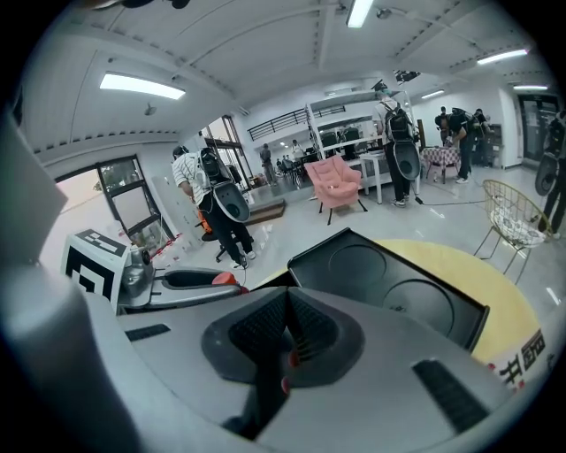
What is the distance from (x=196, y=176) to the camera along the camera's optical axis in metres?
1.135

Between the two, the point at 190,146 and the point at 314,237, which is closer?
the point at 314,237

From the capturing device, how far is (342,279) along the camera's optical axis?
0.543ft

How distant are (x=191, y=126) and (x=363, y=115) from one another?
3.953m

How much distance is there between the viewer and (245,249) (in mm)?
1687

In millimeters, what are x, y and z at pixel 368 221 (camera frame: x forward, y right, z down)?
(1576, 1058, -11)

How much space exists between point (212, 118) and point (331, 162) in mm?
2988

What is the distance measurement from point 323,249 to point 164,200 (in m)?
3.394

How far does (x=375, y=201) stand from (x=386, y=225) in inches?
28.73

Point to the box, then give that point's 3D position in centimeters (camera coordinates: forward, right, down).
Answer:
(381, 275), at (14.5, 12.3, 6.9)

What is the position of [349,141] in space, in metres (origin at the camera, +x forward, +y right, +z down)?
(2.004, 1.106, -1.425)

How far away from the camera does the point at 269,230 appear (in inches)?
92.30

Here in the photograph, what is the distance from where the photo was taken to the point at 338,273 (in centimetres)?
17.5

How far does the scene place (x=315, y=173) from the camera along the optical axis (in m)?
2.014

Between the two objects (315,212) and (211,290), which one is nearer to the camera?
(211,290)

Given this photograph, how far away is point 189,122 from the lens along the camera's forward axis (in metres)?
2.511

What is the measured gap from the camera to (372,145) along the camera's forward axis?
340.4cm

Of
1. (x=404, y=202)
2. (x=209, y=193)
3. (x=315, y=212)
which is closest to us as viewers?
(x=209, y=193)
